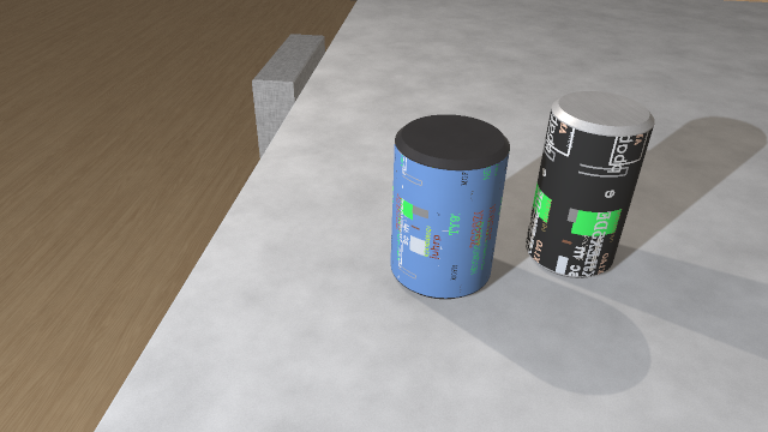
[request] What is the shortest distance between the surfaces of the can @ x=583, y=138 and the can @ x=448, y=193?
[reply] 33 mm.
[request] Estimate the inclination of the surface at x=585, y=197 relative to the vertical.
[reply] 0 deg.
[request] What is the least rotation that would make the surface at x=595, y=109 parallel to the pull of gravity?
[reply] 90 deg.
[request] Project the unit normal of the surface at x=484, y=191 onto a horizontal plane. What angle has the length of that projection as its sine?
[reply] 90 deg.
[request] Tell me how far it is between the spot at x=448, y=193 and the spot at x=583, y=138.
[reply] 95 mm.
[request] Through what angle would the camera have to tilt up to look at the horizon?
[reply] 34 deg.
